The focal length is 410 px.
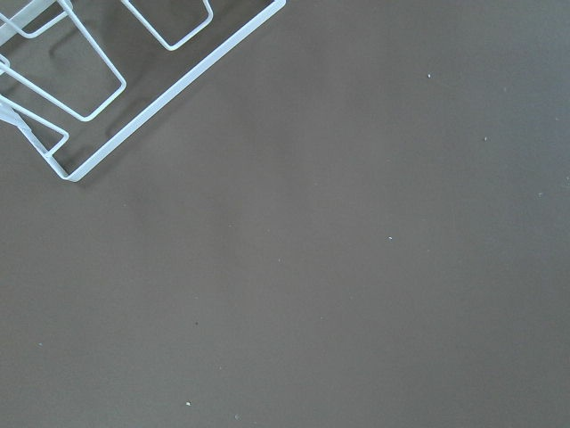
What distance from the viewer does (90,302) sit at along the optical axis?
326 mm

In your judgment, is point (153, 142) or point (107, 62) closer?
point (107, 62)

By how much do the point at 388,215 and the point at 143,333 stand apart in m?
0.212

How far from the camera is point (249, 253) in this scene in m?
0.325

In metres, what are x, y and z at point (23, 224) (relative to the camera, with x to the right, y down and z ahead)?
(-0.210, 0.006, 0.331)

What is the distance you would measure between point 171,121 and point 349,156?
145mm

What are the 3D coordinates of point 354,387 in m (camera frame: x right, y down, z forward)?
(0.053, 0.131, 0.318)

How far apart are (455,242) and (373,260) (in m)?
0.065

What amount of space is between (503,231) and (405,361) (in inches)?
4.96

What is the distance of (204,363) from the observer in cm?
32.2

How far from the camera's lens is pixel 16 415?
1.062ft

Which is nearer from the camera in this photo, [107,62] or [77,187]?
[107,62]

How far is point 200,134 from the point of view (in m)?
0.330

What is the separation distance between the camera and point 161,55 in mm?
334

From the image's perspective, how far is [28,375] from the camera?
1.066 feet

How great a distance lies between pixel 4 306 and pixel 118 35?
9.27 inches

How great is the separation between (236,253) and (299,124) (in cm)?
11.4

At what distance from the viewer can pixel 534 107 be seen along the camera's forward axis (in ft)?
1.067

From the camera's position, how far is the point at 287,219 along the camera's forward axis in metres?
0.326

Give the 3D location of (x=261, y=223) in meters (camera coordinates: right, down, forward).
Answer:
(-0.019, 0.005, 0.326)
